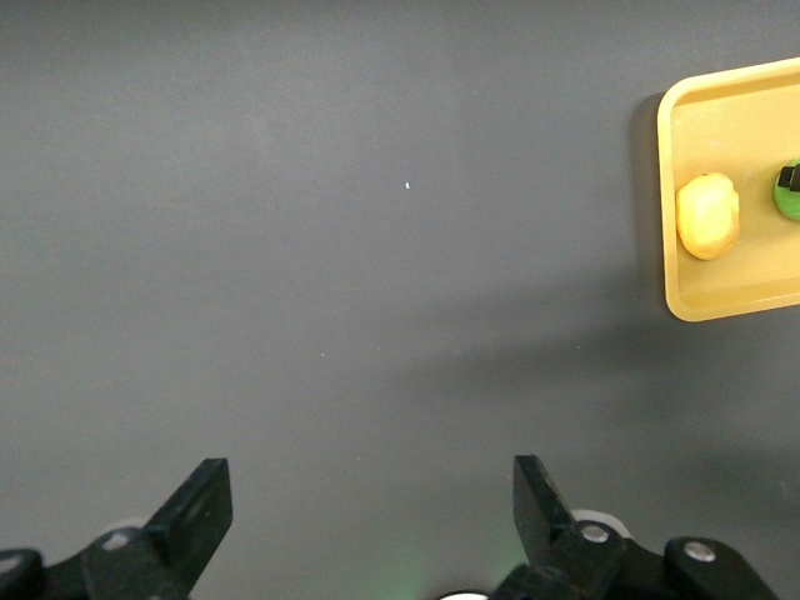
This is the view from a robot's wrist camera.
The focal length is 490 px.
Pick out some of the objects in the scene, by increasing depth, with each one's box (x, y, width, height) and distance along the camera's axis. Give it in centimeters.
1. yellow toy potato: [676, 172, 64, 88], 50.3 cm
2. yellow plastic tray: [658, 59, 142, 262], 52.6 cm

